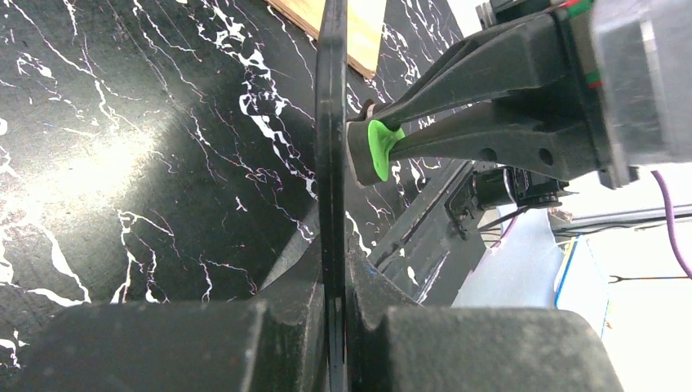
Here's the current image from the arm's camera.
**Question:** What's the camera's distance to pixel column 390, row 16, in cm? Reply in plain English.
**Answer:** The range from the camera to pixel column 390, row 16 is 53.1 cm.

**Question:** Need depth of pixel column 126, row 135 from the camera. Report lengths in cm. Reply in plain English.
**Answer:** The range from the camera to pixel column 126, row 135 is 26.3 cm.

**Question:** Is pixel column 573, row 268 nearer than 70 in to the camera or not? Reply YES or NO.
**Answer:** YES

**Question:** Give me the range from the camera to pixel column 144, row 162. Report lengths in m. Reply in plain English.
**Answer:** Measured from the camera, pixel column 144, row 162 is 0.268 m away.

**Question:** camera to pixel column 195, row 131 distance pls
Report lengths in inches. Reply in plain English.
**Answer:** Pixel column 195, row 131 lies at roughly 11.8 in from the camera.

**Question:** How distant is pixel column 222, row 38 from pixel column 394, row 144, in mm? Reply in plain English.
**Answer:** The distance of pixel column 394, row 144 from pixel column 222, row 38 is about 222 mm.

